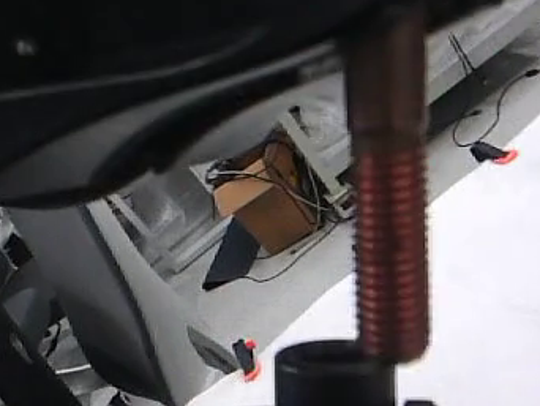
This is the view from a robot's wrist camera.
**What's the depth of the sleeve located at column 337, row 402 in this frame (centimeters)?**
roughly 10.3 cm

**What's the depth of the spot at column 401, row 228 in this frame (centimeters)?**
roughly 9.8 cm

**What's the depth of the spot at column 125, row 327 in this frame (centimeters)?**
roughly 100.6 cm

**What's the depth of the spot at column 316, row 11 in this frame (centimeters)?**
roughly 9.0 cm

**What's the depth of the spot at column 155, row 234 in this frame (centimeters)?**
roughly 258.5 cm

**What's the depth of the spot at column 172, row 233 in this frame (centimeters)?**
roughly 254.5 cm

